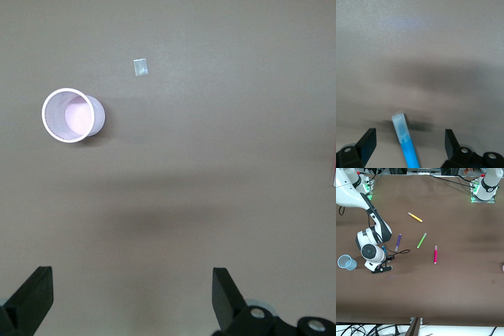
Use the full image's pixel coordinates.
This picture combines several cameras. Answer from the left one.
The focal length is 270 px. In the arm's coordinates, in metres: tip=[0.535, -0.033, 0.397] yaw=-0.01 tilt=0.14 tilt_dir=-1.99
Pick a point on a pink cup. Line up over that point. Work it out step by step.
Pink cup: pixel (71, 115)
Where the gripper would land: (156, 158)
Offset right in the image ≈ -0.168 m
Offset up in the image ≈ 0.089 m
Image right, in the arm's axes = (cos(yaw), sin(yaw)) = (cos(-0.01), sin(-0.01)) = (1.000, -0.010)
Image up, in the arm's axes = (-sin(yaw), cos(yaw)) = (0.010, 1.000)
Move = offset right × image right + offset up × image up = -0.168 × (1.000, -0.010) + 0.089 × (0.010, 1.000) = (-0.167, 0.091) m
New position = tip + move = (0.535, -0.033) + (-0.167, 0.091) = (0.368, 0.058) m
Length of the move = √((-0.167)² + 0.091²) = 0.190 m
Lined up before moving (within 0.02 m)? 0.190 ≥ 0.02, so no
